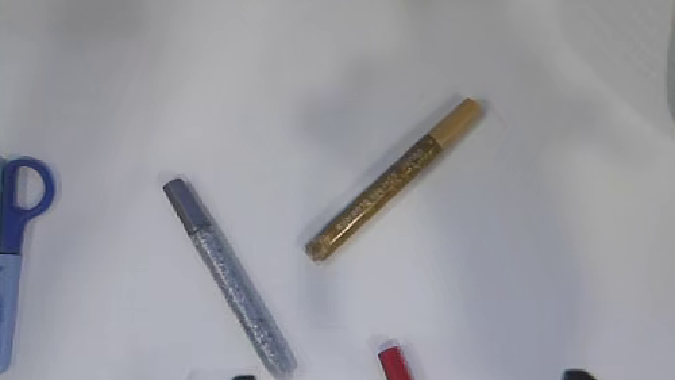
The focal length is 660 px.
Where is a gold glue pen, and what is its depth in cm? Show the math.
Pixel: (466, 115)
Opposite edges: (309, 256), (478, 104)
Apparent span = sqrt((478 - 309)**2 + (256 - 104)**2) = 227 px
True span ~ 13.1 cm
Distance = focal length * true span / apparent span = 660 * 13.1 / 227 = 38.1 cm
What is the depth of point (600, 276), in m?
0.385
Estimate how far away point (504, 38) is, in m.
0.394
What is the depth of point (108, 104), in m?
0.392
